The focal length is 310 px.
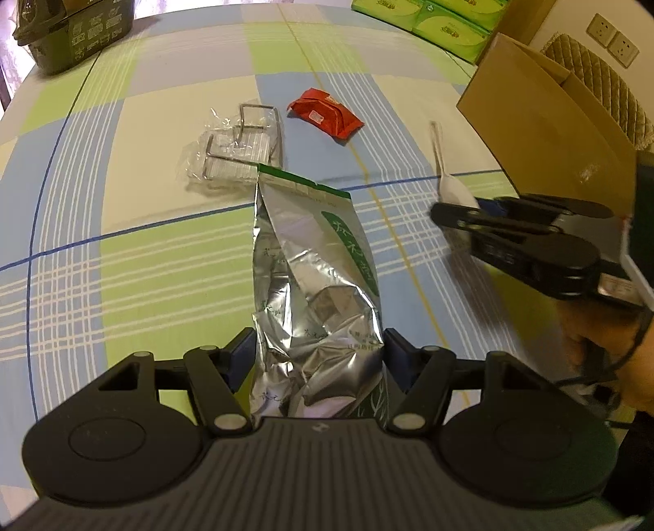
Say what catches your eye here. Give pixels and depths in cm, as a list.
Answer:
- spoon (444, 172): 26.9 cm
- cardboard box (544, 123): 22.3 cm
- red snack packet (325, 112): 25.0 cm
- green label (353, 249): 14.7 cm

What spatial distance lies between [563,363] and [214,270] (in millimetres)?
307

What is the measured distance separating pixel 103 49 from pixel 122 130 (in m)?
0.234

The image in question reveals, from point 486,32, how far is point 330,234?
0.532 metres

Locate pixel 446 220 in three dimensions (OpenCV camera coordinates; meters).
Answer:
(0.096, -0.031, 0.217)

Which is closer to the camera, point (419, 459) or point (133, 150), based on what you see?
point (419, 459)

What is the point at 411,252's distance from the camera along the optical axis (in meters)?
0.221

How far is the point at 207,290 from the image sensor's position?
0.586ft

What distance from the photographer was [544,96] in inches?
8.23

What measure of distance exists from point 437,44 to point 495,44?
248 millimetres

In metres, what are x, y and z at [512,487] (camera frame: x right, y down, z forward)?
(0.034, 0.041, 0.035)

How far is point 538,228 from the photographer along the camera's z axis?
0.504 ft

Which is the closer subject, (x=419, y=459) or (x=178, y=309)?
(x=419, y=459)

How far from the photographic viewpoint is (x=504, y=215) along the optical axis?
0.199 meters

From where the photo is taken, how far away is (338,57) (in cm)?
33.2

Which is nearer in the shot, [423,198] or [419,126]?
[423,198]

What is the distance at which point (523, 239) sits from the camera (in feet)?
0.494

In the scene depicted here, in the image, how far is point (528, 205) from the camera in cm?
18.7
